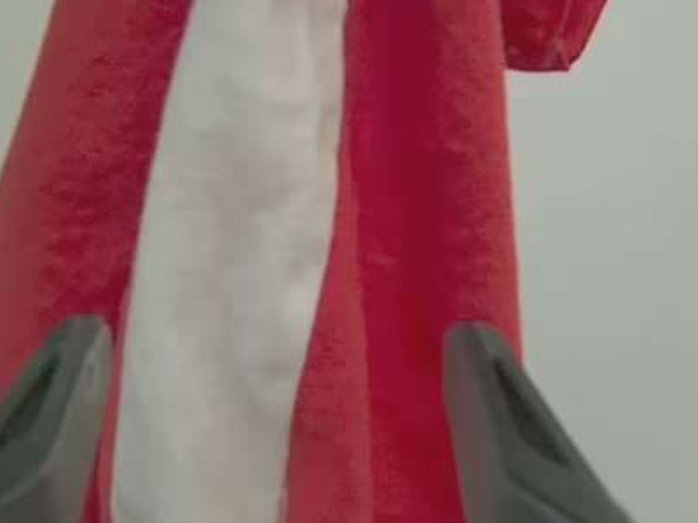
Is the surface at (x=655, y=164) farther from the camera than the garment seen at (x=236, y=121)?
Yes.
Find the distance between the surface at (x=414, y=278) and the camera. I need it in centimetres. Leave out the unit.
12.9
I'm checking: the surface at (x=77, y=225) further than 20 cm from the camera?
No.
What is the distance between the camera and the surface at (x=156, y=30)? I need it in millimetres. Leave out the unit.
125
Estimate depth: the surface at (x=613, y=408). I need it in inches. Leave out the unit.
28.1
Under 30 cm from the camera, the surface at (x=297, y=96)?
Yes.
